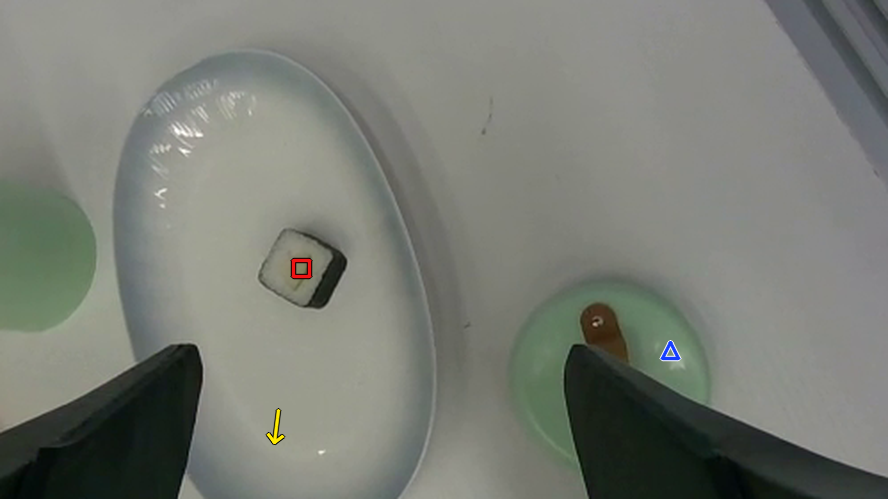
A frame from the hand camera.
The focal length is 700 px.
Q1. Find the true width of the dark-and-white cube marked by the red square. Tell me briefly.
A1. The dark-and-white cube marked by the red square: about 4.7 cm.

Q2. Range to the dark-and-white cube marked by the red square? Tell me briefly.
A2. Maybe 42.5 cm.

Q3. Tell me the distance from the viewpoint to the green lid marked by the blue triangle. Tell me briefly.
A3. The camera is 36.9 cm from the green lid marked by the blue triangle.

